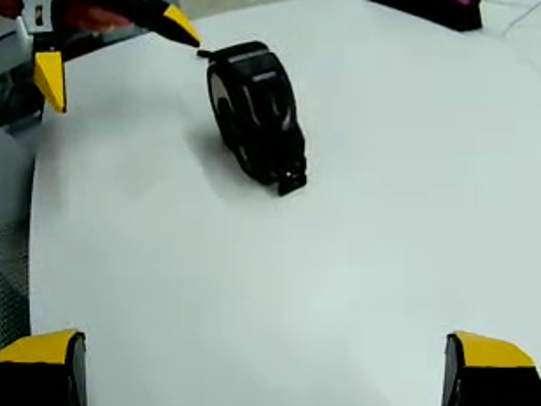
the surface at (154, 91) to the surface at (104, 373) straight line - 30.7 centimetres
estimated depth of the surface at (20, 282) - 23.5 centimetres
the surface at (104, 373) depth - 17.2 centimetres
